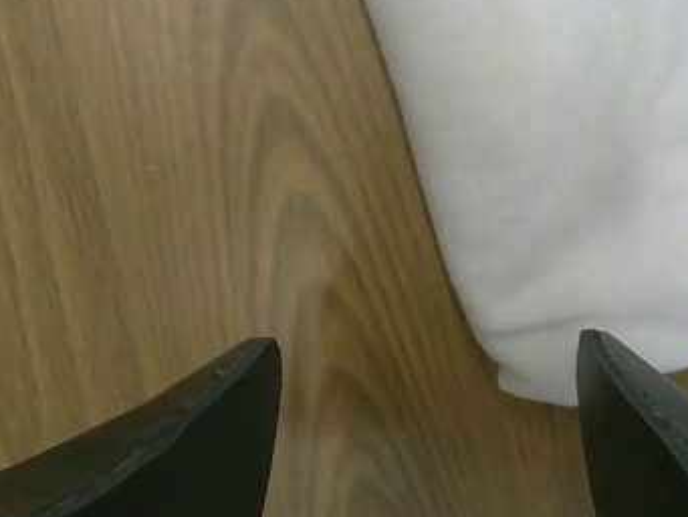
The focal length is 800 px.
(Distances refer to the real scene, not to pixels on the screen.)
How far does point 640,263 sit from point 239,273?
0.086m

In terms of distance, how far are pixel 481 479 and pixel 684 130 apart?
8.8 cm

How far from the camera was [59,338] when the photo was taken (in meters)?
0.190

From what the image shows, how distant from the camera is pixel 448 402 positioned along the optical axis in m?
0.177

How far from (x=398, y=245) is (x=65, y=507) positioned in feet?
0.352

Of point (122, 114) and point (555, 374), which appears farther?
point (122, 114)

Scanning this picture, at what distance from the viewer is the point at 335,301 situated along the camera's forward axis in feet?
0.585

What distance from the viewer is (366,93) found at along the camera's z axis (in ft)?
0.562

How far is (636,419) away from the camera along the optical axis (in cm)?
9.9

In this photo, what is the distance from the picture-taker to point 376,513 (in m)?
0.183

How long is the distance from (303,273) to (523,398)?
0.056 m

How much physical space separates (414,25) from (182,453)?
91 mm

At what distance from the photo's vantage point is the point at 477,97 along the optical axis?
0.150 m

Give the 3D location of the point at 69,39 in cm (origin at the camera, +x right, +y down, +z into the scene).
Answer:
(-5.8, -4.7, 18.0)

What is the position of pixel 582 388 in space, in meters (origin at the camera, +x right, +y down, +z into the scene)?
(0.044, 0.024, 0.142)

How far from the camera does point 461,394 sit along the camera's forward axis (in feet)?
0.580

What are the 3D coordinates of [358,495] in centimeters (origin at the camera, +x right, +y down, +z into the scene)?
(0.4, 5.4, 18.4)

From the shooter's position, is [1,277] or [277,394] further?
[1,277]

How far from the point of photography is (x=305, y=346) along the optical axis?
181mm

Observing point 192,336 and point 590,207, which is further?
point 192,336

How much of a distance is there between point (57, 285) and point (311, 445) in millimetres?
67
